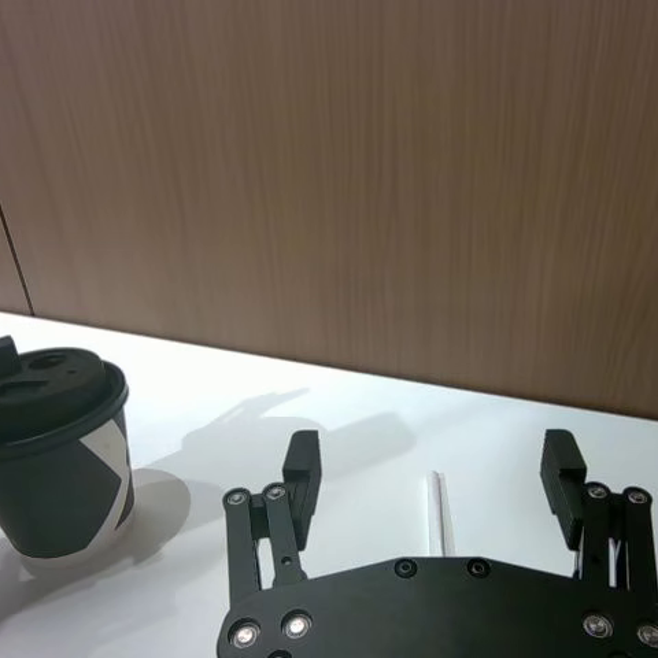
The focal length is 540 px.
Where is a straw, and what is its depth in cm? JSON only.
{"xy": [437, 510], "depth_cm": 33.8}
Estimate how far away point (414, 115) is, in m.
0.39
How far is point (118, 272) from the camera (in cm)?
55.5
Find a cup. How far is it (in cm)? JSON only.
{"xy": [45, 461], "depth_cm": 25.9}
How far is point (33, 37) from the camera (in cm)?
47.0
